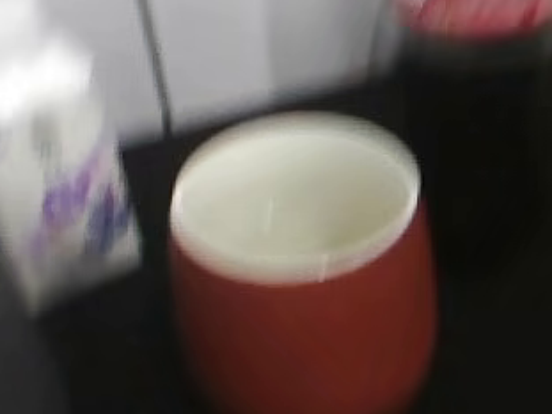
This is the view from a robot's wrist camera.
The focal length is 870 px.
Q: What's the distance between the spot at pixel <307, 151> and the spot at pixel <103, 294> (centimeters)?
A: Roughly 11.1 cm.
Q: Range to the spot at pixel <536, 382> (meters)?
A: About 0.295 m.
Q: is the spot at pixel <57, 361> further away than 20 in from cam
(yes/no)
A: no
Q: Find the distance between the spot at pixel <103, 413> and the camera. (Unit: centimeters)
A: 30.1 cm, roughly.
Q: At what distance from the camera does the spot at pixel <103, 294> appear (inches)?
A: The camera is 13.8 in from the spot at pixel <103, 294>.
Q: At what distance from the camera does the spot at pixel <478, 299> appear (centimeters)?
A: Around 32.9 cm.
